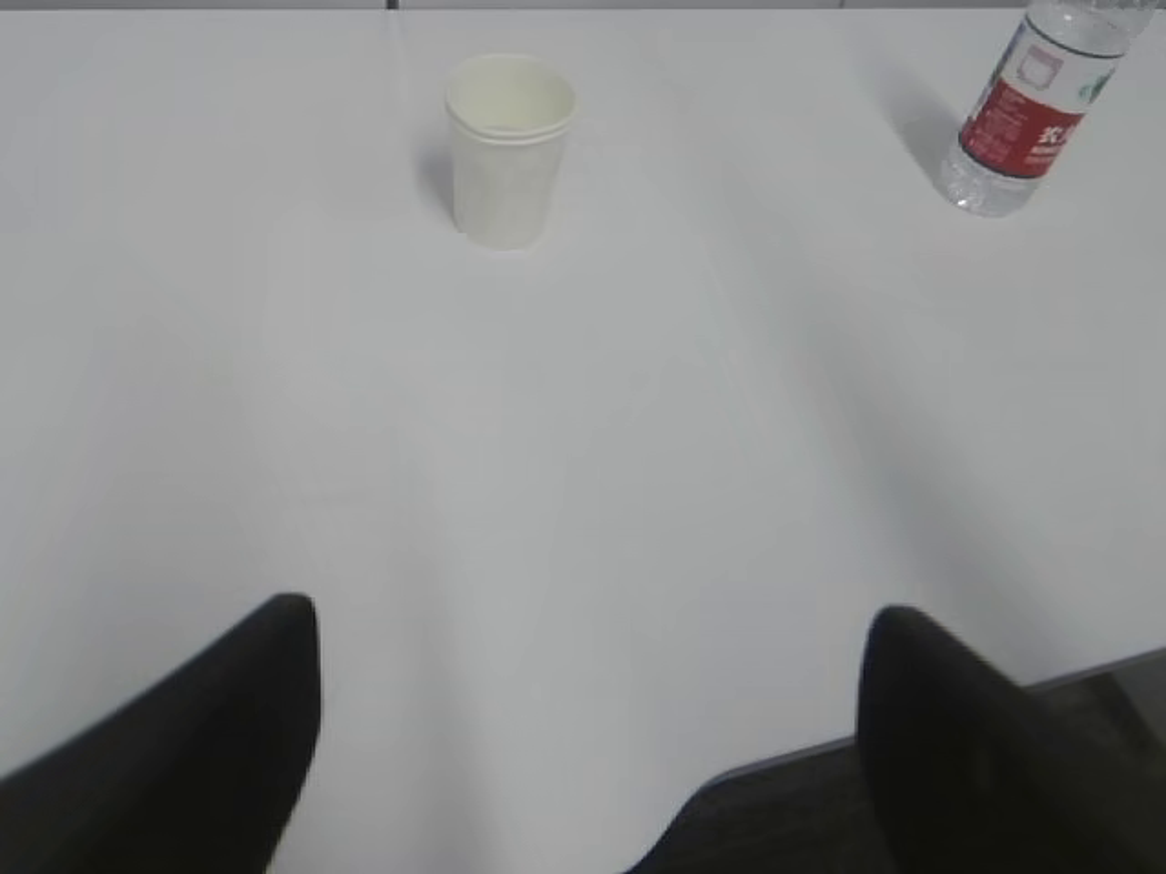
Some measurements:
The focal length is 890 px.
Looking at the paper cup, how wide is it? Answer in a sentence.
Side to side, the width of the paper cup is about 57 millimetres.
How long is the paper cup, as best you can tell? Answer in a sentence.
From one end to the other, the paper cup is roughly 101 millimetres.
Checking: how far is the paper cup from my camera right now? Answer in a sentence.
The estimated depth of the paper cup from the camera is 438 millimetres.
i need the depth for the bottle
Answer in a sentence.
The image puts the bottle at a depth of 516 millimetres.
